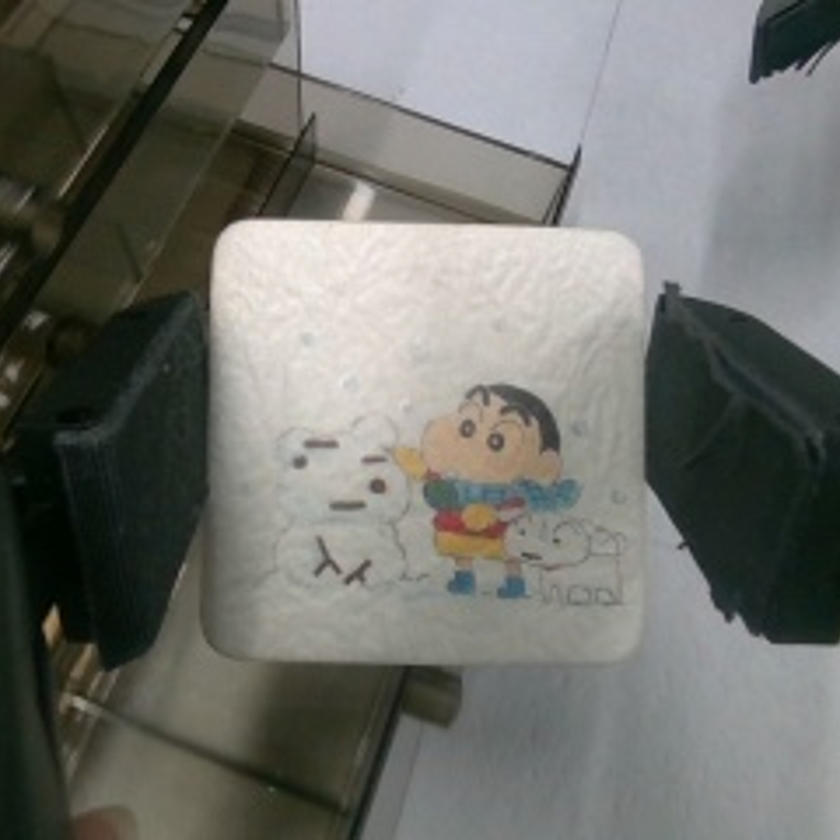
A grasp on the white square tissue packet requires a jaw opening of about 0.052 m.
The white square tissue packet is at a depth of 0.092 m.
